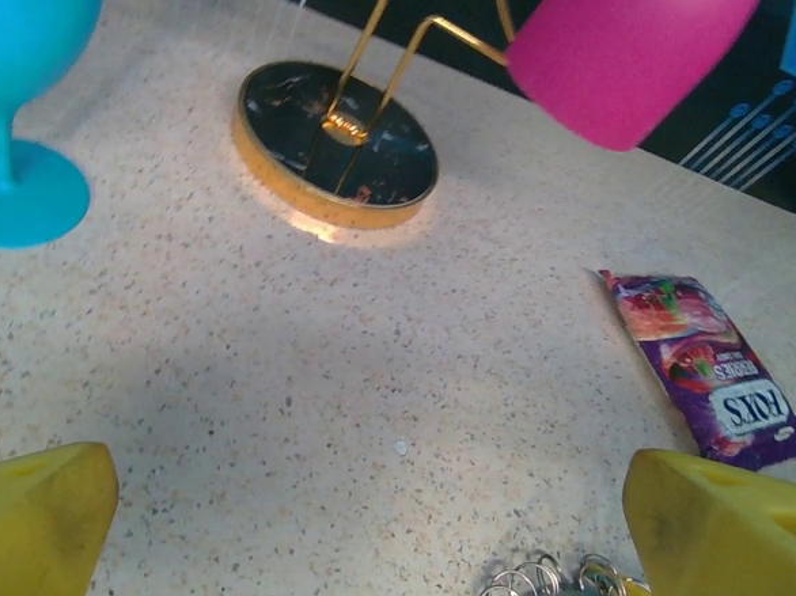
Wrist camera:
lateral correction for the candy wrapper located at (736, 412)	right
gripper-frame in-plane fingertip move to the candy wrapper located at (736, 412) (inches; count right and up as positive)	[10.1, -6.8]
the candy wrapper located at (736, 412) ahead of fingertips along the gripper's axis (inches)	8.7
